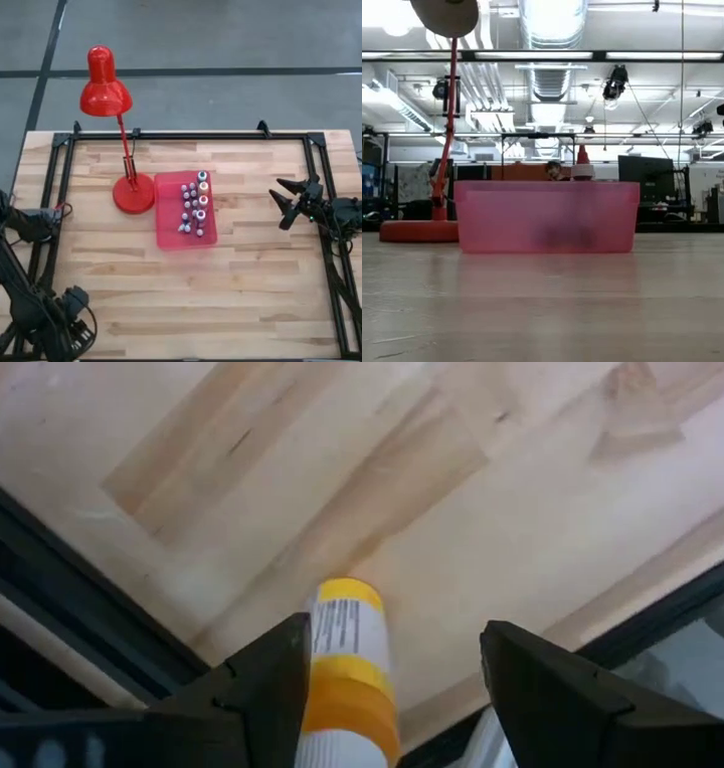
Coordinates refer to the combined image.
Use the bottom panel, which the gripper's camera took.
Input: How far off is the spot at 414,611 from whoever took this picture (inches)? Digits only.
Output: 6.9
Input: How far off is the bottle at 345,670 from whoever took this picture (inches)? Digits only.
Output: 4.5
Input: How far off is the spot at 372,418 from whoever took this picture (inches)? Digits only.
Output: 5.7
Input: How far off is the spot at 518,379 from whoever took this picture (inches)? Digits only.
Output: 5.5
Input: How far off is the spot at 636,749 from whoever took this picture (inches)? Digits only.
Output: 2.2
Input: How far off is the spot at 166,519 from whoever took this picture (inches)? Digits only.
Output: 6.3
